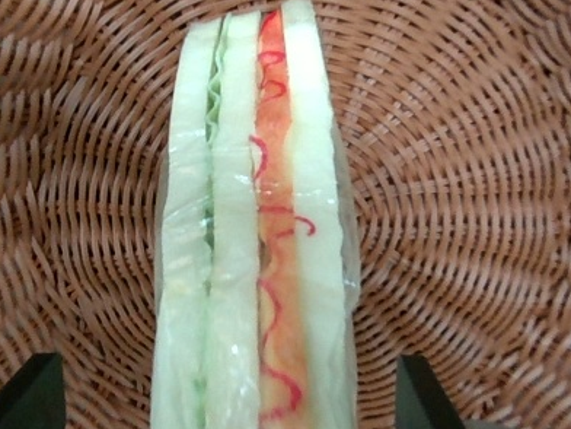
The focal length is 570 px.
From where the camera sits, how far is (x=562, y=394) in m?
0.227

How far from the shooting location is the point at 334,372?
139 mm

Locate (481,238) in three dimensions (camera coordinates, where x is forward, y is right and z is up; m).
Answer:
(0.233, 0.080, -0.010)

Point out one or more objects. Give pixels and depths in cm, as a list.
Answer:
- sandwich (255,264): 14.4 cm
- basket (535,117): 22.2 cm

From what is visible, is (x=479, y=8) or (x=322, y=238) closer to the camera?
(x=322, y=238)

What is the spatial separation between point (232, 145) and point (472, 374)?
0.523 feet

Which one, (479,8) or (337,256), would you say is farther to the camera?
(479,8)

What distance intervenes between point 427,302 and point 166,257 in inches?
5.34

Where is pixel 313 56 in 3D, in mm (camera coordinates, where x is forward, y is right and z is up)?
(174, 9, 49)

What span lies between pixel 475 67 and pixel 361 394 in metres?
0.148

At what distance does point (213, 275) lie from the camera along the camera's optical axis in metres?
0.144

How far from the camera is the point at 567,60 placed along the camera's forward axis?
20.8cm

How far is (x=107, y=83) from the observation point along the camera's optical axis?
22.4cm

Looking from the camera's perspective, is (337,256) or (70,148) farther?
(70,148)

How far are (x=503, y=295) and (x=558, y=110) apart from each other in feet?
0.258

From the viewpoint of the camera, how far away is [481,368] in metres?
0.249

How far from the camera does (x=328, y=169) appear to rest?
0.512 ft

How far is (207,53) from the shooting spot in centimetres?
18.0
